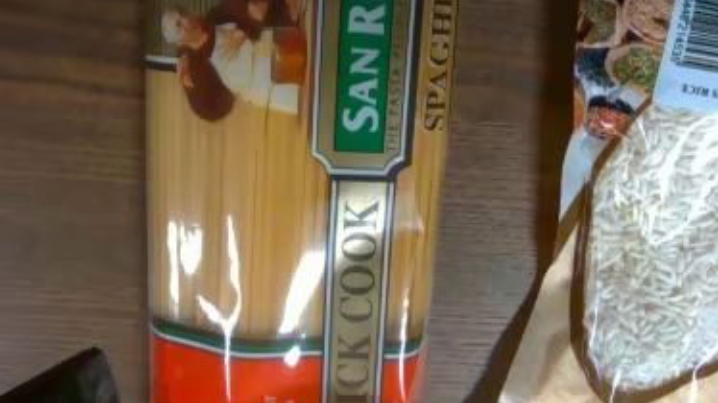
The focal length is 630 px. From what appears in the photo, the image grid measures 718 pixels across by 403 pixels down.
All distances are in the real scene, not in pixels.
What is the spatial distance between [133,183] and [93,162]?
0.044 feet

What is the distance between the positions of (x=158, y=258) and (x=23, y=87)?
0.068 meters

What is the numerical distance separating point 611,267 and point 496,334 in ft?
0.148

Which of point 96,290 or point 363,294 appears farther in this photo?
point 96,290

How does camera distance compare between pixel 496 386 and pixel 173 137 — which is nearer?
pixel 173 137

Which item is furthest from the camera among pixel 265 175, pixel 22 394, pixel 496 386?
pixel 496 386

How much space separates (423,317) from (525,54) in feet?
0.279

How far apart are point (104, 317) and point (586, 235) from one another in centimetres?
15.6

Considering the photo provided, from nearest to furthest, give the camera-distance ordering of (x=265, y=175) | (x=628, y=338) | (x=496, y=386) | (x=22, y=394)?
(x=22, y=394) → (x=265, y=175) → (x=628, y=338) → (x=496, y=386)

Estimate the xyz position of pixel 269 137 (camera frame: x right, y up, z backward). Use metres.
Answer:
(-0.023, 0.017, -0.163)

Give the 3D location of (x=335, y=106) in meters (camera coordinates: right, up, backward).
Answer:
(-0.006, 0.024, -0.160)

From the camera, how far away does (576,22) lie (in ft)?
0.596

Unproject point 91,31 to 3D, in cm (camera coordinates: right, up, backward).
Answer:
(-7.9, 5.1, -19.0)

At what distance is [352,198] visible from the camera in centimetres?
16.7

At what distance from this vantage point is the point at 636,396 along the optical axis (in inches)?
7.80

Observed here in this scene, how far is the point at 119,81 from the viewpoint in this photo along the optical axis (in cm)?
19.4

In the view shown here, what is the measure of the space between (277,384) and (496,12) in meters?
0.126

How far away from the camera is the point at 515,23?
18.3 cm

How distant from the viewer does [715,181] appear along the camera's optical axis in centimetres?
17.5

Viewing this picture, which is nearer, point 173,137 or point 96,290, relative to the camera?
point 173,137

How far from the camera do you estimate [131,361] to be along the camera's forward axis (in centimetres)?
21.7

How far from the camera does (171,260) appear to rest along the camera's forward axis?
181mm

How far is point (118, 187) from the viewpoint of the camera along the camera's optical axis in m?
0.202
